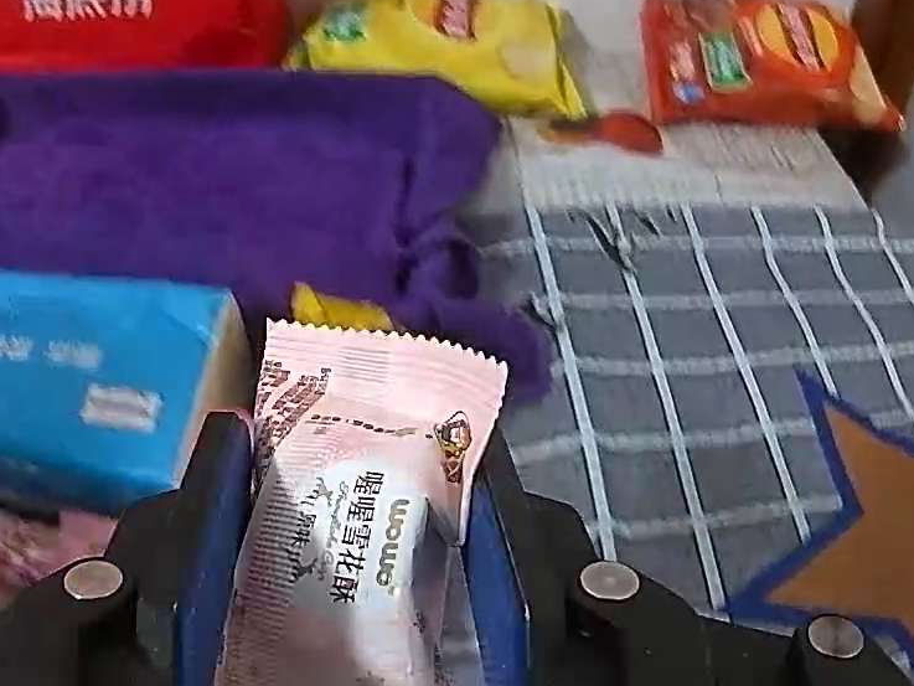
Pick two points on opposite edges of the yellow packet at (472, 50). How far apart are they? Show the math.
Real size ≈ 16.5 cm
Edge pixels: (306, 32), (563, 61)
Size in pixels = √((563 - 306)² + (61 - 32)²) = 259 px
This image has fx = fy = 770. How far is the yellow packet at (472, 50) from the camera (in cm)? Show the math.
Distance from the camera = focal length × real size / size in pixels = 770 × 16.5 / 259 = 49.1 cm
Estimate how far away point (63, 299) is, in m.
0.274
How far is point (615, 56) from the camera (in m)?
0.539
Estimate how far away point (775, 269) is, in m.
0.349
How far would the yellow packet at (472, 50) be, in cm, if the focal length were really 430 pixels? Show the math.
Distance from the camera = focal length × real size / size in pixels = 430 × 16.5 / 259 = 27.4 cm
